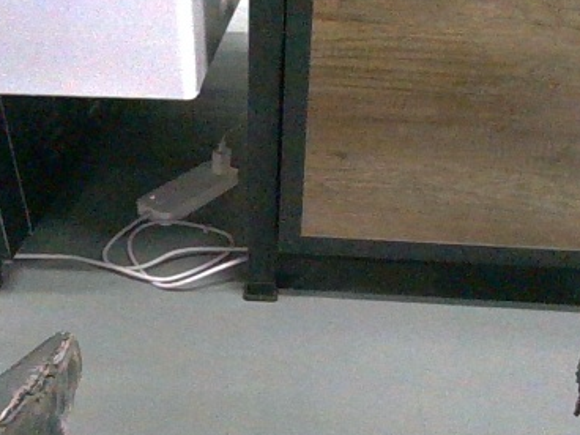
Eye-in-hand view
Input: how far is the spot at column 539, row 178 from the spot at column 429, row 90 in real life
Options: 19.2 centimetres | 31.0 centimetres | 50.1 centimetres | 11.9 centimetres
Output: 19.2 centimetres
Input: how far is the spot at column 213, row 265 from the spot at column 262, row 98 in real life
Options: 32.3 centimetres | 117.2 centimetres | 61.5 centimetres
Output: 32.3 centimetres
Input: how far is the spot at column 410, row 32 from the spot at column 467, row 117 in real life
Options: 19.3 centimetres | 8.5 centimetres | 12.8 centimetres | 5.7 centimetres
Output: 12.8 centimetres
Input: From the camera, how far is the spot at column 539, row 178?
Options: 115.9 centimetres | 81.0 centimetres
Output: 81.0 centimetres
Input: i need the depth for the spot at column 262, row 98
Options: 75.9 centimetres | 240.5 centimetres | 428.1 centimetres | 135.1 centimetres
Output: 75.9 centimetres
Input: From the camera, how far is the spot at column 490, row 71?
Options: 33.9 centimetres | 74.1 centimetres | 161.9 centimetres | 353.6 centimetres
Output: 74.1 centimetres
